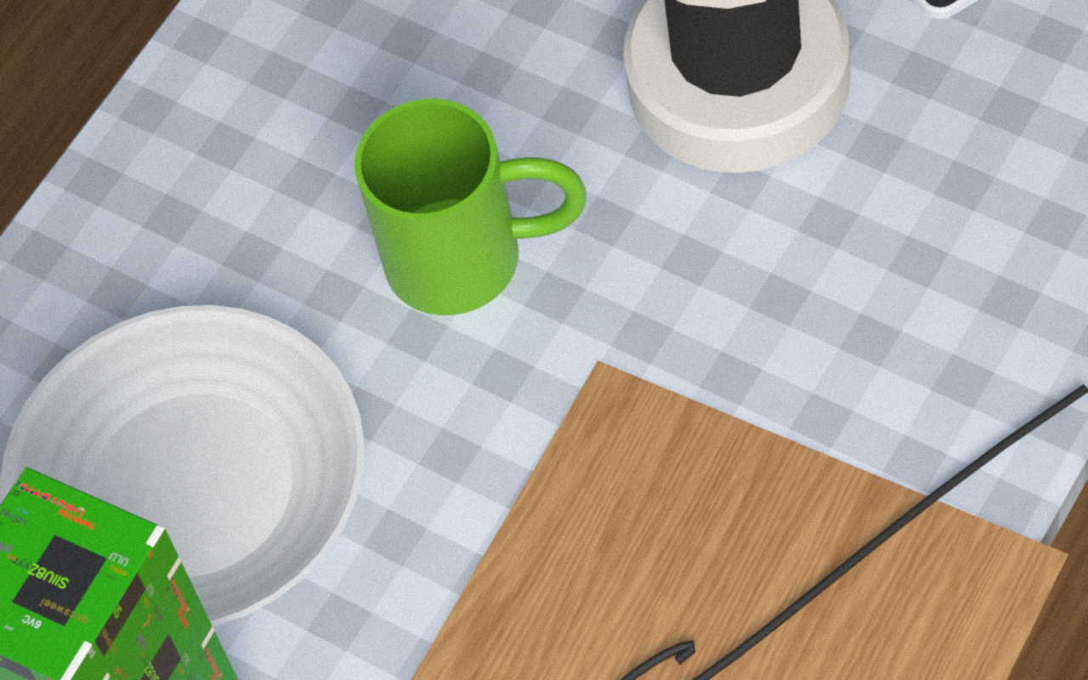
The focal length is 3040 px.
Question: Estimate the distance between the camera and the plate near (205, 444). Answer in m.
Answer: 1.41

Question: Estimate how far from the lens the mug near (437, 176) is. Answer in m.
Answer: 1.44

Question: From this vantage point, how far off is the point at (96, 376)? Answer in m.
Answer: 1.42

Question: Along the viewing direction, how far away is the point at (1055, 586)? Answer in m.
Answer: 2.01

Question: What's the z-distance of the point at (244, 555) from the camera? Answer in m.
Answer: 1.38

